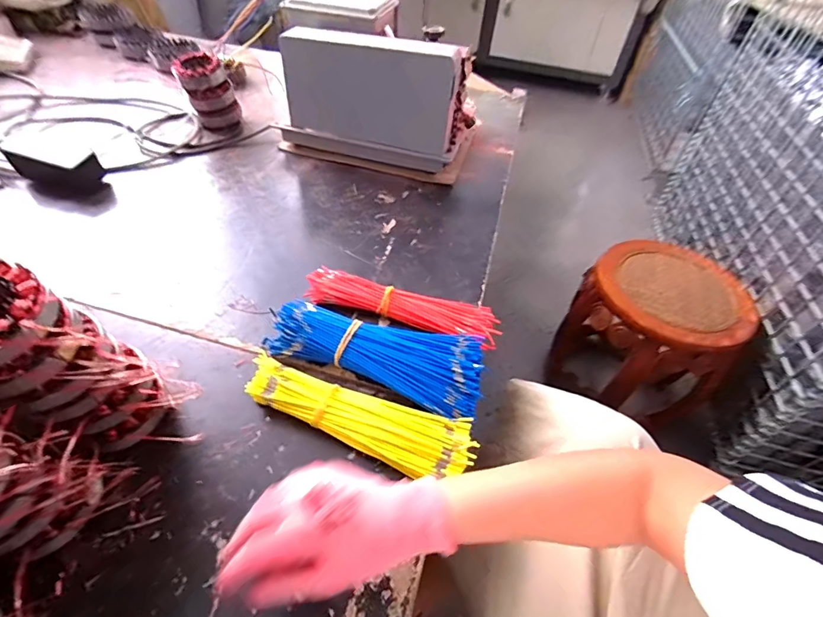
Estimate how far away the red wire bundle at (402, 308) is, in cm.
54.7
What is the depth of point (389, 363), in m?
0.464
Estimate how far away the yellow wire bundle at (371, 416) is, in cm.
43.7
